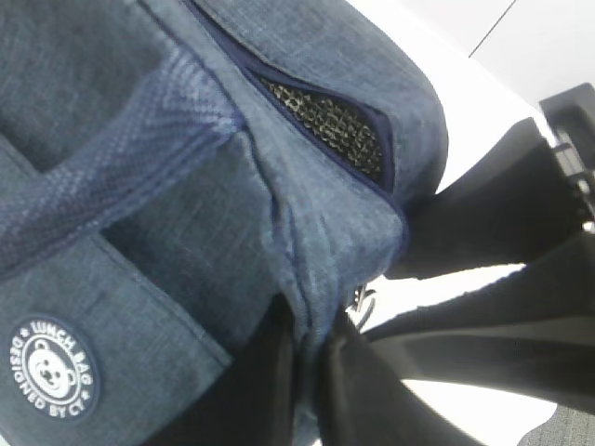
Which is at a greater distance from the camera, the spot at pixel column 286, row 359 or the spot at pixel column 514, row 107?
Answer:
The spot at pixel column 514, row 107
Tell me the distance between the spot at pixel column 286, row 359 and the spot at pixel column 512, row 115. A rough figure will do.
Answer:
Approx. 578 millimeters
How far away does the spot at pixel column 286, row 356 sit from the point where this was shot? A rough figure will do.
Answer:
Approx. 87 millimeters
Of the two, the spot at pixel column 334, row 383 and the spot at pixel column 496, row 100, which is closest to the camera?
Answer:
The spot at pixel column 334, row 383
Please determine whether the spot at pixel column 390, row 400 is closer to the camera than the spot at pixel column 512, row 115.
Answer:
Yes
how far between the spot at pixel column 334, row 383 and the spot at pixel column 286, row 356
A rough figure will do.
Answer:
Approx. 12 millimeters
